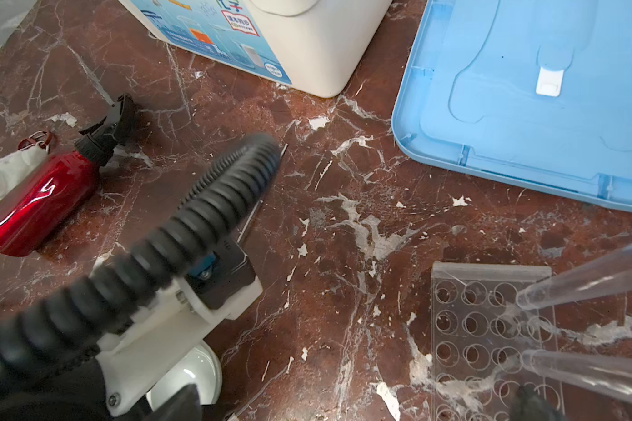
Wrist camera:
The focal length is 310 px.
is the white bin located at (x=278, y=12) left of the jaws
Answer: Yes.
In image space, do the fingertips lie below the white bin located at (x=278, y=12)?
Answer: Yes.
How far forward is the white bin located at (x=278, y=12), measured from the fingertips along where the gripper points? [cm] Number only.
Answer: 19.2
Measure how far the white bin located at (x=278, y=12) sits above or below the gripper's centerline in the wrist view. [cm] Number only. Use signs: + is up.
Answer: +11.4
